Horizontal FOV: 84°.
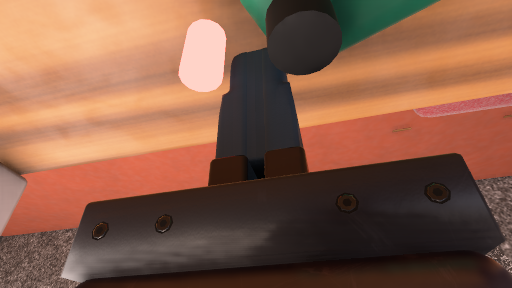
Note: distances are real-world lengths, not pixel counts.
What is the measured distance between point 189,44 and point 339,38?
5.5 centimetres

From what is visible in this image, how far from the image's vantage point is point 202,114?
7.79 inches

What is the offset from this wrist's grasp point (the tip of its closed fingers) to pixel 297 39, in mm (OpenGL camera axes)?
(7, 1, 53)

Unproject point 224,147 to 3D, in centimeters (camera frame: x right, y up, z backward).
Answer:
(-1.0, -0.1, -8.7)

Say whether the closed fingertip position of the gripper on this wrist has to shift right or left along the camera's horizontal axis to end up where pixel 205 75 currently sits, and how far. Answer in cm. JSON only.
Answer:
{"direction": "left", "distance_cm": 2.2}

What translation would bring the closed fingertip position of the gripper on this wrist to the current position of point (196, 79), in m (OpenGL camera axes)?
(-0.026, -0.003, 0.023)

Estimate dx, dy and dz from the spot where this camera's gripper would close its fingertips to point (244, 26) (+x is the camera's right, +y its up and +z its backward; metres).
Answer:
(-0.010, 0.033, -0.017)

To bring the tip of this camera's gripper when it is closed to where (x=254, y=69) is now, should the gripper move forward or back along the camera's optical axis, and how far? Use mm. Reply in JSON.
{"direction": "back", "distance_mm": 22}

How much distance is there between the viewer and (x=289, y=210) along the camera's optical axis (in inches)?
2.51

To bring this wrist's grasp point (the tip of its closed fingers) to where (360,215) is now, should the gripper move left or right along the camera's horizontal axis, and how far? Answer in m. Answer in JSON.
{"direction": "right", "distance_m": 0.018}

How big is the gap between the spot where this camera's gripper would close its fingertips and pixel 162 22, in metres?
0.06

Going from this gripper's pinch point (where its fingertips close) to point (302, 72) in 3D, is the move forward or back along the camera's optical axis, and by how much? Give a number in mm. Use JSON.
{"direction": "back", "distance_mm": 44}

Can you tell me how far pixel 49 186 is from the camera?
1.88 metres

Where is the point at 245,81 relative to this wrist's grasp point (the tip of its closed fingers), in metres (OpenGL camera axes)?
(-0.008, -0.004, 0.026)

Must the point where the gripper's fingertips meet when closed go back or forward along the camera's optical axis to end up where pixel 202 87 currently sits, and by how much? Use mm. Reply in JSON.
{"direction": "back", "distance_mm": 19}

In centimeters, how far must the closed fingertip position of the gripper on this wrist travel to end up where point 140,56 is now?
7.8

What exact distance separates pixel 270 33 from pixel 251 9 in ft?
0.06

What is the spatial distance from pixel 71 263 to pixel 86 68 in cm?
13.1

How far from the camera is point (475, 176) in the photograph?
1.86m

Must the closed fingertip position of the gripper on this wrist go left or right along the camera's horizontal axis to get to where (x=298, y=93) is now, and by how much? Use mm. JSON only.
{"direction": "right", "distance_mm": 23}
